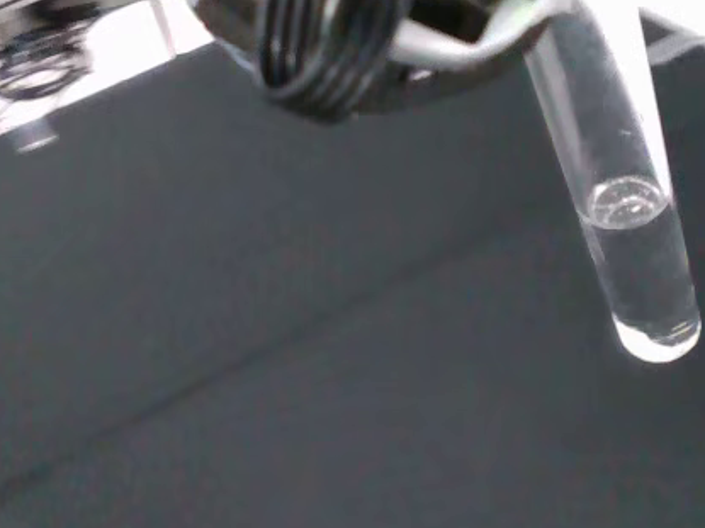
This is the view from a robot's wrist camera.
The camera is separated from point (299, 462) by 49.9 cm.
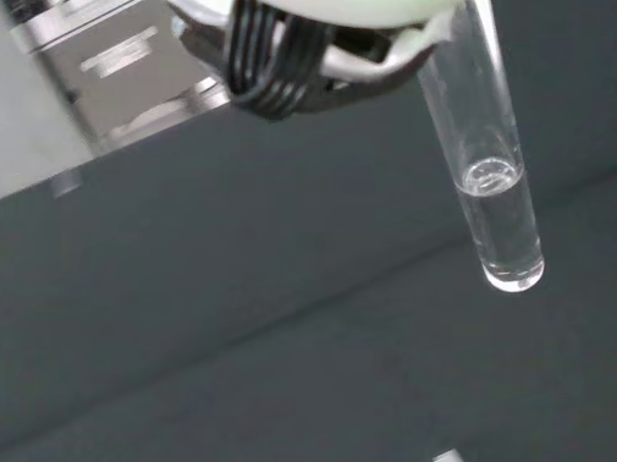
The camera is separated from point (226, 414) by 50.3 cm.
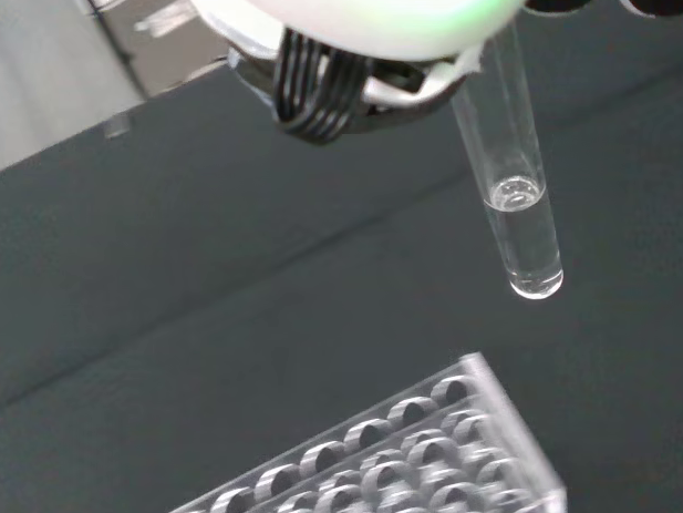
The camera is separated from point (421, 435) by 36.2 cm.
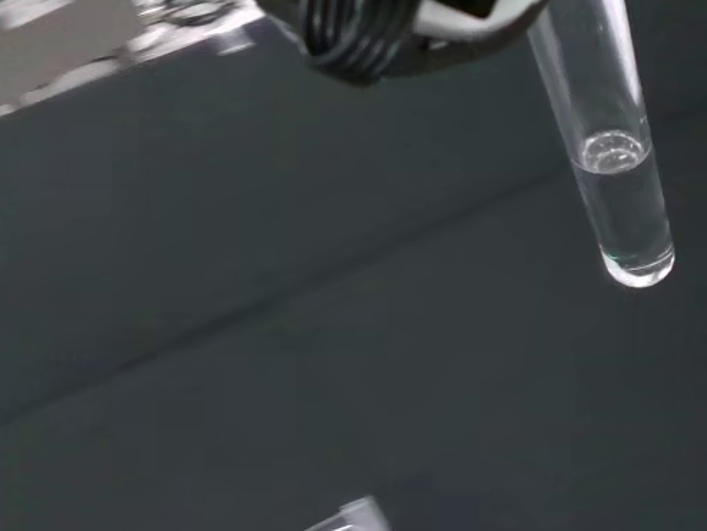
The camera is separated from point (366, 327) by 51.5 cm.
